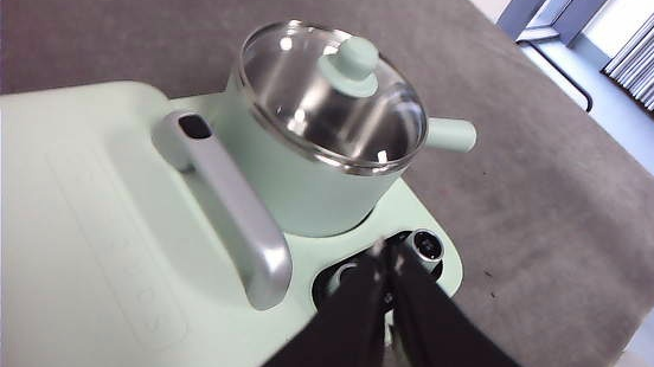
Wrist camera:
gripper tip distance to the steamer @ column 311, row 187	10.2 inches.
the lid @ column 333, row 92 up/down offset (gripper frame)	Down 1.5 inches.
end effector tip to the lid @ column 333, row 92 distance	10.9 inches.
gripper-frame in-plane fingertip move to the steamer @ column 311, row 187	Left 2.2 inches, down 3.8 inches.
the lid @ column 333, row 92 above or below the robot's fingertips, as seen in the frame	Above.
